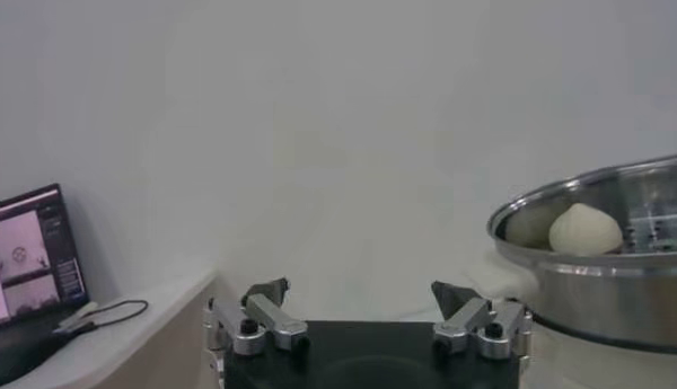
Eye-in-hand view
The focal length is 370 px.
Is the surface at (69, 361) nearer than 77 centimetres to the camera or not?
=> Yep
Please report how much more distance separates the camera from the surface at (617, 85) than from the surface at (649, 203). Use centimetres. Round it.
=> 19 centimetres
Does the surface at (321, 17) sit beyond the 33 centimetres mark from the camera?
=> Yep
